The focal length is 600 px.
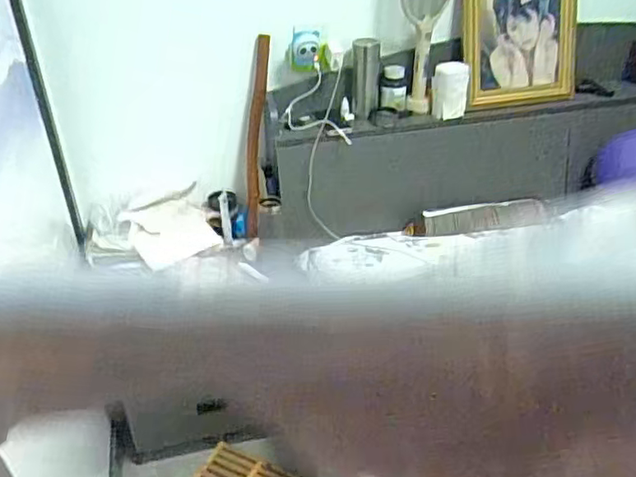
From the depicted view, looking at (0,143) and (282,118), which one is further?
(282,118)

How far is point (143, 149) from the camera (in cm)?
166.2

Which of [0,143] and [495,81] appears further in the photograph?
[495,81]

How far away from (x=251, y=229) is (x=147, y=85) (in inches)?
18.69

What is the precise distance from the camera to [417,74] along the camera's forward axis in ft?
5.385

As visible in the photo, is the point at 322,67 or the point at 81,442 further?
the point at 322,67

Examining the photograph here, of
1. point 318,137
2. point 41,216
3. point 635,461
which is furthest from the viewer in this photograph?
point 318,137

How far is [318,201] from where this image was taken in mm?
1557

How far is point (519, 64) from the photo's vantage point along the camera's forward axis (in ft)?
5.575

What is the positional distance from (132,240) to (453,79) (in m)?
0.939

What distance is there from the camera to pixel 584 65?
1932 mm

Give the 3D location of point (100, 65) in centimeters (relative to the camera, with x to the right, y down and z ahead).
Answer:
(-56.1, -44.7, 153.5)

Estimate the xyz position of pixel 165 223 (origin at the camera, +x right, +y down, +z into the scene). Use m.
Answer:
(-0.410, -0.041, 1.607)

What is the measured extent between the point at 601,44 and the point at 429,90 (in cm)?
68.6

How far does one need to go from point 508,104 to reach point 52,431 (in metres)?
1.435

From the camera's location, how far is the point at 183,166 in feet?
5.551

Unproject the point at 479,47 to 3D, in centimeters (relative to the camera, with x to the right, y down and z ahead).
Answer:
(42.9, -51.0, 161.6)

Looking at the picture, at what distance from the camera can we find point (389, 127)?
61.51 inches

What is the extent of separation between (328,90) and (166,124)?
460 millimetres

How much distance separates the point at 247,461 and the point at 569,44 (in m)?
1.475

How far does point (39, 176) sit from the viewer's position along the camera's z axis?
4.265 feet

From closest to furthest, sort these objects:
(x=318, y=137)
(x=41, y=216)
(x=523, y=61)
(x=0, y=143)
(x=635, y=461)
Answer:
(x=635, y=461), (x=0, y=143), (x=41, y=216), (x=318, y=137), (x=523, y=61)

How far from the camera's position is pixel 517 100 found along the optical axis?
5.698 ft
